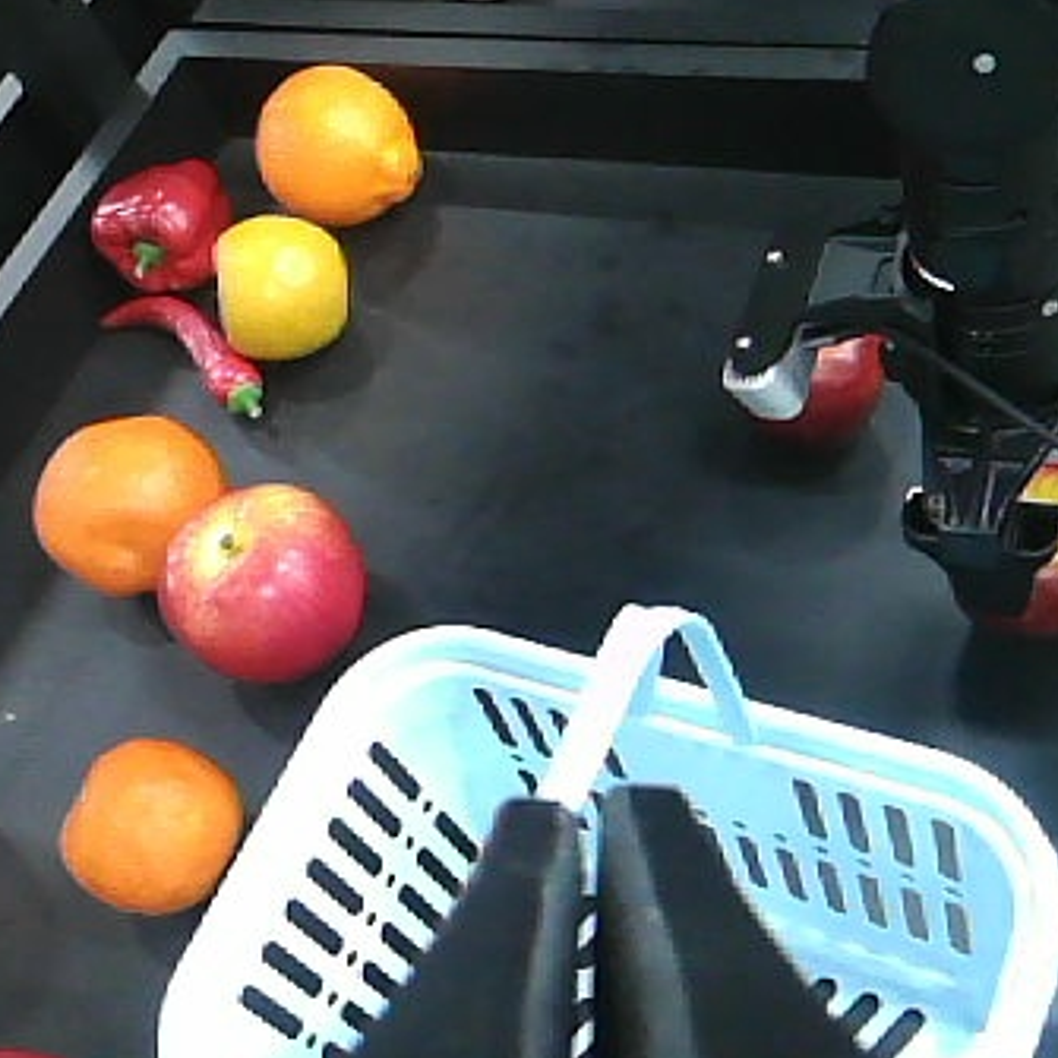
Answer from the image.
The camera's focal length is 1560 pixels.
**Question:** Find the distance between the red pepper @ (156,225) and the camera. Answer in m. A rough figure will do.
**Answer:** 0.94

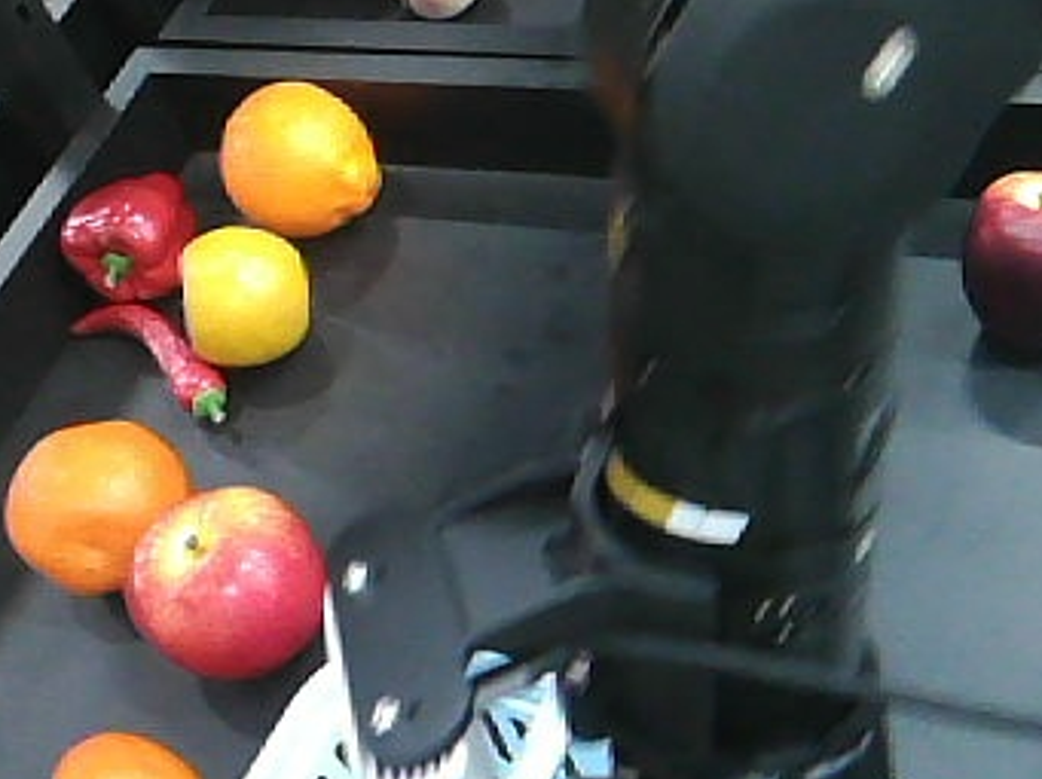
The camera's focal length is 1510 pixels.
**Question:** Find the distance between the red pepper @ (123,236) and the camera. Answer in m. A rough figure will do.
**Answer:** 0.94

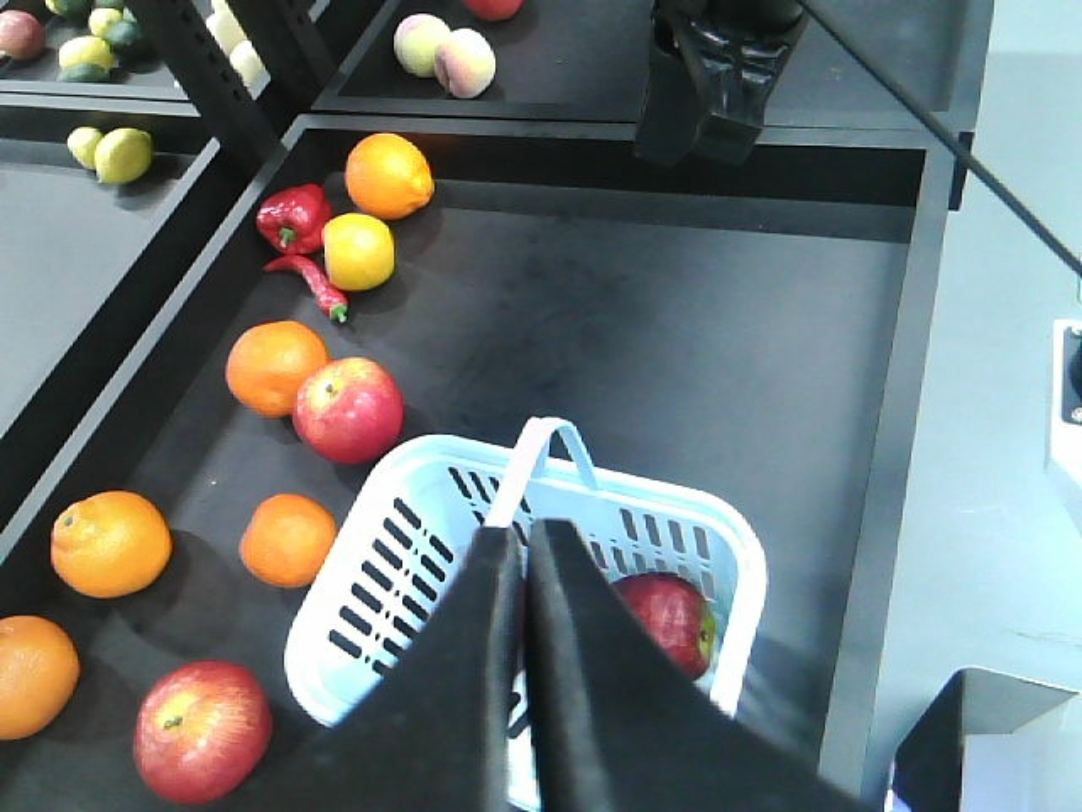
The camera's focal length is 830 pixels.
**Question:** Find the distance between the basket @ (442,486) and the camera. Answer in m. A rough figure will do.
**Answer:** 0.61

